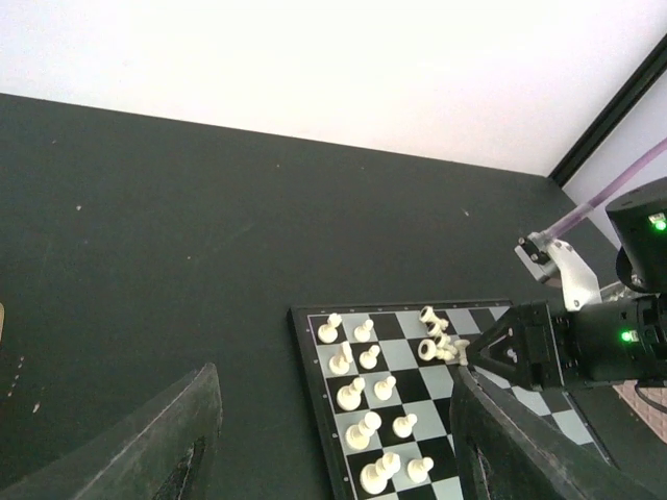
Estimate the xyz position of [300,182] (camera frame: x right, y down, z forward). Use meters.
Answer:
(-0.047, -0.095, 0.555)

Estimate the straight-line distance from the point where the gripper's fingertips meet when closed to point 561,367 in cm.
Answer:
25.3

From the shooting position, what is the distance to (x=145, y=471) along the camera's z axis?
61 millimetres

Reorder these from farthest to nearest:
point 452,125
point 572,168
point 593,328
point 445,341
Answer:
1. point 572,168
2. point 452,125
3. point 445,341
4. point 593,328

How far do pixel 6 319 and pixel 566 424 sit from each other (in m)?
0.50

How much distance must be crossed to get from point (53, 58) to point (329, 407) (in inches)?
21.26

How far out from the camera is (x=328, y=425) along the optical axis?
0.32 metres

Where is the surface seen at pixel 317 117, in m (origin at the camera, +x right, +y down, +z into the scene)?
(-0.028, -0.219, 0.659)

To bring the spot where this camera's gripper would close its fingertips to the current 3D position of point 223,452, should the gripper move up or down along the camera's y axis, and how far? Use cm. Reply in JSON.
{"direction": "down", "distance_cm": 11.2}

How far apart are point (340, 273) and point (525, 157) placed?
0.59 m

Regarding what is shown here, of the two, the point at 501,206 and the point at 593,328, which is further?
the point at 501,206

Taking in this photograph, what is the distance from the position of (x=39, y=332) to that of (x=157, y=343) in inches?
3.40

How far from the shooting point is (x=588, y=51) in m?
0.69

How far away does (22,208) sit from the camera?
0.39m

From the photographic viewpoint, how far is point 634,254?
247 mm

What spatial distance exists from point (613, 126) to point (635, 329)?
0.70 metres

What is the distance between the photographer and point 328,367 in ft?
1.16

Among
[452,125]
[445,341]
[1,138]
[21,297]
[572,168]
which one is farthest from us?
[572,168]

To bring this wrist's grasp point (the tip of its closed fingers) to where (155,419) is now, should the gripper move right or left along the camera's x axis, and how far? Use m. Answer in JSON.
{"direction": "left", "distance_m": 0.030}

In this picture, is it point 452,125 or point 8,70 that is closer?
point 8,70

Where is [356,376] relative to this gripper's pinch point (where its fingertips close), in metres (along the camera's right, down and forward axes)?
(0.018, 0.074, 0.258)

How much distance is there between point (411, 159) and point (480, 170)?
0.15 meters

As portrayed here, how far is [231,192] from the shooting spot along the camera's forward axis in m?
0.50

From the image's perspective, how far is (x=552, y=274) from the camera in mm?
332

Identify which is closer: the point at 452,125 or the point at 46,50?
the point at 46,50

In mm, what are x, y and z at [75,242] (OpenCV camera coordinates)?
(-242, -10, 378)

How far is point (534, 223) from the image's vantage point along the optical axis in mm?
689
